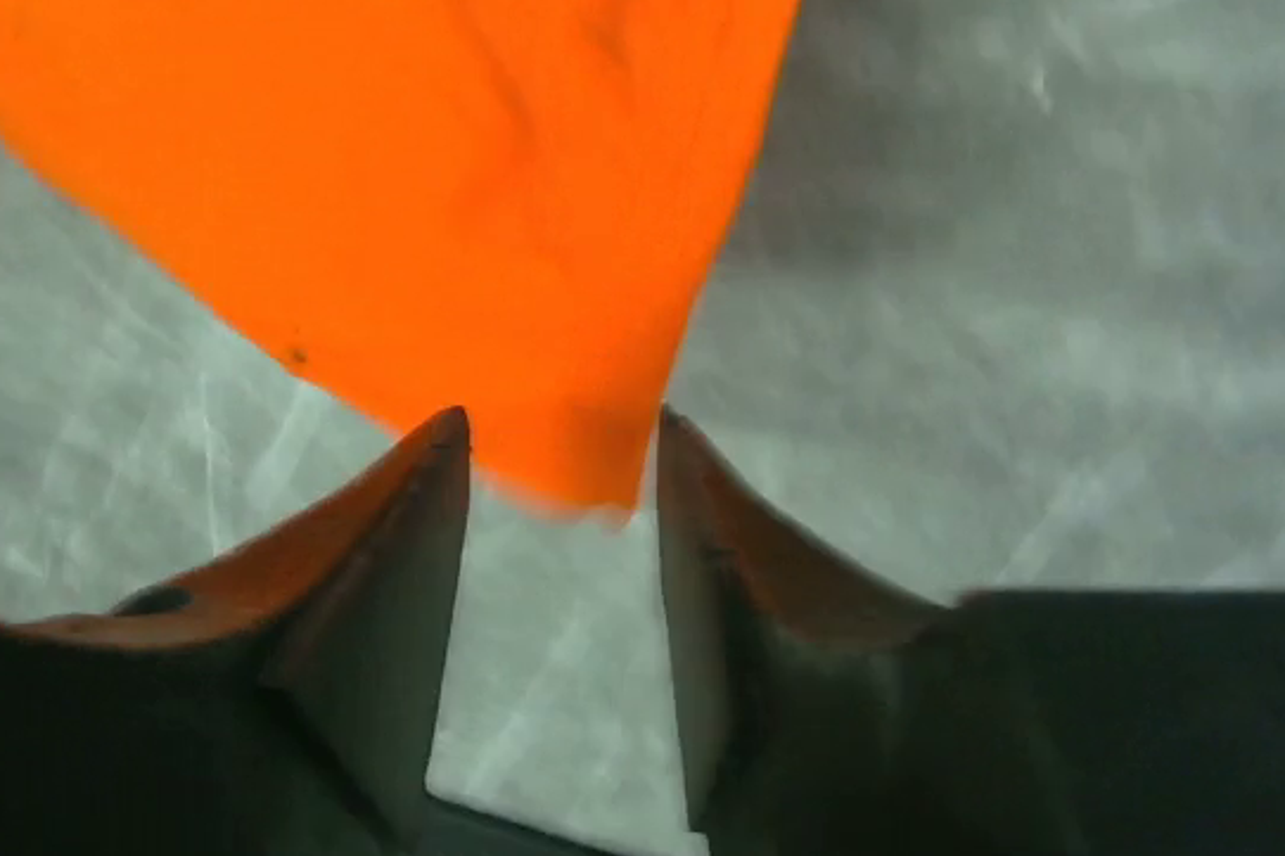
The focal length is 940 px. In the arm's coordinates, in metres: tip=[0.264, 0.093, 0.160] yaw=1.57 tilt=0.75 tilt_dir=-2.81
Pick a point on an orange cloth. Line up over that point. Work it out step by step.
Orange cloth: pixel (401, 41)
Spot straight below the gripper: (719, 293)
Gap right in the image: about -0.095 m
Gap up in the image: about 0.077 m
Image right, in the arm's axes = (cos(yaw), sin(yaw)) = (cos(1.57), sin(1.57)) = (0.001, 1.000)
Image up, in the arm's axes = (-sin(yaw), cos(yaw)) = (-1.000, 0.001)
Move = gap right * image right + gap up * image up = -0.095 * (0.001, 1.000) + 0.077 * (-1.000, 0.001) = (-0.077, -0.095) m
New position = tip + move = (0.264, 0.093) + (-0.077, -0.095) = (0.187, -0.002) m
Length of the move = sqrt((-0.077)^2 + (-0.095)^2) = 0.122 m
Lined up to begin with (within 0.02 m)? 0.122 >= 0.02, so no
